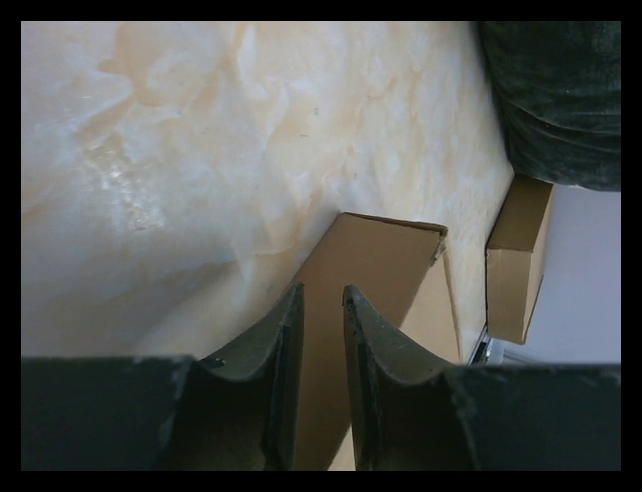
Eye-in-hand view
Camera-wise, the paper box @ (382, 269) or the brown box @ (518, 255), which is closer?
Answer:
paper box
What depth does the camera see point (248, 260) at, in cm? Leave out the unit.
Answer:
15.8
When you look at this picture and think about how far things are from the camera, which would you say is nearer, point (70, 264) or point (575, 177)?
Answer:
point (70, 264)
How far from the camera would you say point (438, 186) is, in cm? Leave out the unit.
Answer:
32.7
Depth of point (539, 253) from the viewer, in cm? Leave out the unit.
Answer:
61.6
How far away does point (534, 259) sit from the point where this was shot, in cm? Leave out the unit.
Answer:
56.2
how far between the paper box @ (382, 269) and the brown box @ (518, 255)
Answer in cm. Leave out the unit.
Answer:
43.8
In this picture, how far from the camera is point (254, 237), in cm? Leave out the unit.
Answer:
15.8
